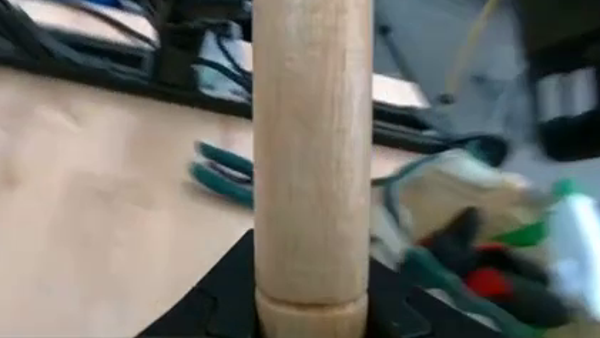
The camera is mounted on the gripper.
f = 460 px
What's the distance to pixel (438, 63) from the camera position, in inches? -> 126.5 in
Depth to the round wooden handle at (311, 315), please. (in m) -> 0.068 m
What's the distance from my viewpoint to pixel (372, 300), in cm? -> 7.2 cm
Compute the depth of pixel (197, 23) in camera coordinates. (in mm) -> 453 mm
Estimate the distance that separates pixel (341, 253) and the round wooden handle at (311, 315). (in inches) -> 0.4 in
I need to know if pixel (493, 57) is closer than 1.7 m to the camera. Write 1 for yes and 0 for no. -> 0
